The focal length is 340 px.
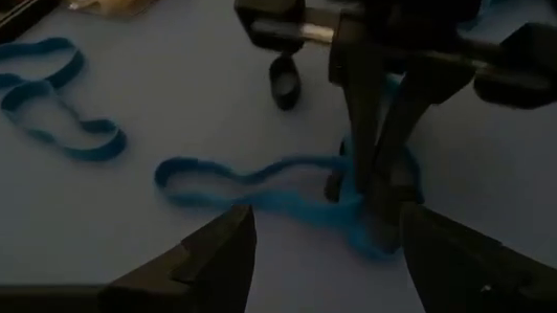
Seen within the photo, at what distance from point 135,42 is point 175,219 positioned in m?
0.252

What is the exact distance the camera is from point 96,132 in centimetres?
30.9

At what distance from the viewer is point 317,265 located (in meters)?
0.205

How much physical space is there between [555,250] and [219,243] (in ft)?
0.689

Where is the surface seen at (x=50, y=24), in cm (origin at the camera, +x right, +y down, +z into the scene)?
(-29.3, -17.0, 45.6)

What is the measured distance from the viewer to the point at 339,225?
0.211m

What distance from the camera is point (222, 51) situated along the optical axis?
0.361 meters

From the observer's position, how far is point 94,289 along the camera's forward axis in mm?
37

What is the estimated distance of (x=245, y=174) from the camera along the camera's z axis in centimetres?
25.6

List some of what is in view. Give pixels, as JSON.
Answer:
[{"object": "teal-blue rubber band", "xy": [268, 174]}]

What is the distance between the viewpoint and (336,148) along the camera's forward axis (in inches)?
10.17

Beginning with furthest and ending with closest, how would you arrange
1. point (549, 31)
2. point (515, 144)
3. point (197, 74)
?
point (197, 74), point (515, 144), point (549, 31)

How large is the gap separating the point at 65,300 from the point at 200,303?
2.9cm

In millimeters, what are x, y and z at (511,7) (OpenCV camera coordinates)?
(241, -154, 333)

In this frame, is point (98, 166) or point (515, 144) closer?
point (515, 144)

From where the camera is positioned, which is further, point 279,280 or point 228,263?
point 279,280

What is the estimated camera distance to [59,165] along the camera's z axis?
29.3cm

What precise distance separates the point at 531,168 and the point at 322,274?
162 mm
